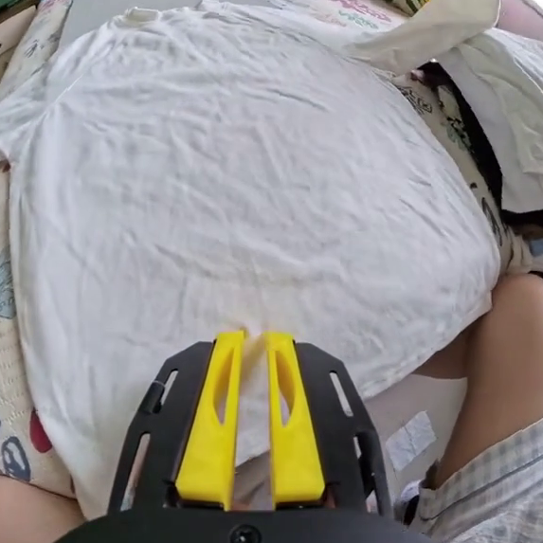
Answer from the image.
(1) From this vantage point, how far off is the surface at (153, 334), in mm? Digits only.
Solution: 189
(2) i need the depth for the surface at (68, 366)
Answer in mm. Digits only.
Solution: 159
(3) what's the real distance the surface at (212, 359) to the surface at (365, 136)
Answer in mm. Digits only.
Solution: 337
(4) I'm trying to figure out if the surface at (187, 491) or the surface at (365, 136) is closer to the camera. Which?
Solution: surface at (187, 491)
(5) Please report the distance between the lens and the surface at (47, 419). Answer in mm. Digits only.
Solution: 137
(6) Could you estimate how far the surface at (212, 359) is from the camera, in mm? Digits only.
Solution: 99
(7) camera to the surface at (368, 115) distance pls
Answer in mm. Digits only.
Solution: 338
